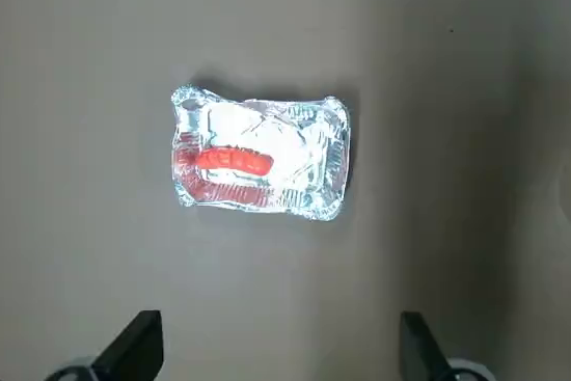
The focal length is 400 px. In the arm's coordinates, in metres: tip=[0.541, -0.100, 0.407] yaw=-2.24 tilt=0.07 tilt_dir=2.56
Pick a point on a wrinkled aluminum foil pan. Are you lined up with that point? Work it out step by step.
Wrinkled aluminum foil pan: pixel (319, 166)
Where the gripper would land: (301, 167)
Error right in the picture ≈ 0.023 m
Error up in the picture ≈ 0.000 m
Picture right, in the arm's axes = (cos(yaw), sin(yaw)) = (cos(-2.24), sin(-2.24)) = (-0.620, -0.784)
Picture up, in the arm's axes = (-sin(yaw), cos(yaw)) = (0.784, -0.620)
Move = error right * picture right + error up * picture up = 0.023 * (-0.620, -0.784) + 0.000 * (0.784, -0.620) = (-0.014, -0.018) m
Target = tip + move = (0.541, -0.100) + (-0.014, -0.018) = (0.527, -0.118) m
Distance to move = sqrt((-0.014)^2 + (-0.018)^2) = 0.023 m
Lined up (within 0.02 m)? 0.023 >= 0.02, so no
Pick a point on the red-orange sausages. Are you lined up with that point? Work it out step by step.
Red-orange sausages: pixel (235, 161)
Where the gripper would land: (301, 167)
Error right in the picture ≈ -0.090 m
Error up in the picture ≈ 0.008 m
Picture right, in the arm's axes = (cos(yaw), sin(yaw)) = (cos(-2.24), sin(-2.24)) = (-0.620, -0.784)
Picture up, in the arm's axes = (-sin(yaw), cos(yaw)) = (0.784, -0.620)
Move = error right * picture right + error up * picture up = -0.090 * (-0.620, -0.784) + 0.008 * (0.784, -0.620) = (0.062, 0.066) m
Target = tip + move = (0.541, -0.100) + (0.062, 0.066) = (0.603, -0.034) m
Distance to move = sqrt(0.062^2 + 0.066^2) = 0.091 m
Lined up (within 0.02 m)? 0.091 >= 0.02, so no
